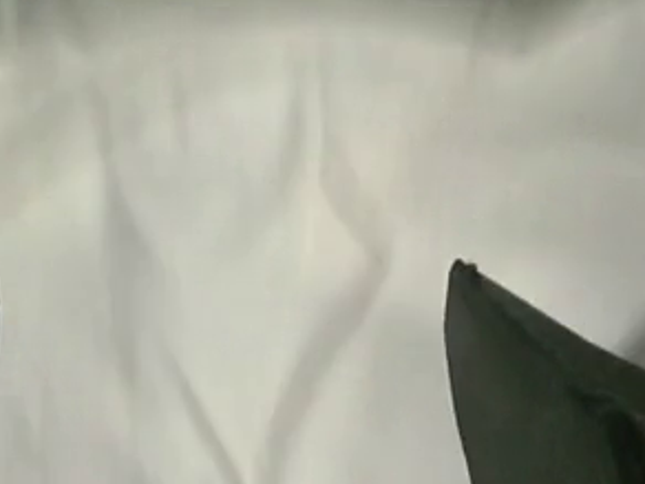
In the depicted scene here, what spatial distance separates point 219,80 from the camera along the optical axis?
32.8cm

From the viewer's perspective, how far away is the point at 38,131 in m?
0.332

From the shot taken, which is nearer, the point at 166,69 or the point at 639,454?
the point at 639,454

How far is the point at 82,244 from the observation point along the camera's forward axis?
331 millimetres

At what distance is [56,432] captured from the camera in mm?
332

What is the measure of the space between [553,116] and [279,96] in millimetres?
101

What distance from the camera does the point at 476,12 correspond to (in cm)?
32.2

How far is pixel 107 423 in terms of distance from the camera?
331mm

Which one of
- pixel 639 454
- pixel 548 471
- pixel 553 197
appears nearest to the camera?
pixel 639 454

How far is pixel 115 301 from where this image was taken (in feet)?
1.084

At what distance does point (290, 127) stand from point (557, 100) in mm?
98

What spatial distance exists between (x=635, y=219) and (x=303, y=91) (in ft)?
0.420

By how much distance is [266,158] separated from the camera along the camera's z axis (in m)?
0.327

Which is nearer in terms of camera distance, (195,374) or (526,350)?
(526,350)

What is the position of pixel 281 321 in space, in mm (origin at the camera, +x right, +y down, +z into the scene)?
(-16, 29, 327)

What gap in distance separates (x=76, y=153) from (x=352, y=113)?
0.108 meters

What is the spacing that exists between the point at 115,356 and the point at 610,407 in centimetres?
26.4

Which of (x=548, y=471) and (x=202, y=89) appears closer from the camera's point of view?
(x=548, y=471)

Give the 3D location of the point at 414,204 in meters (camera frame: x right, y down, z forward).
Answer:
(0.033, -0.014, 0.324)

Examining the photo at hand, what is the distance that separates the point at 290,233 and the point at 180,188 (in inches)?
1.79

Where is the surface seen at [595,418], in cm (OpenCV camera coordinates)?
(2.6, 1.7, 8.8)

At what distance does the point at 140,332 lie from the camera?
330 millimetres

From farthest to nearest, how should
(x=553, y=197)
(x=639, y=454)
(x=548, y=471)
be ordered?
1. (x=553, y=197)
2. (x=548, y=471)
3. (x=639, y=454)
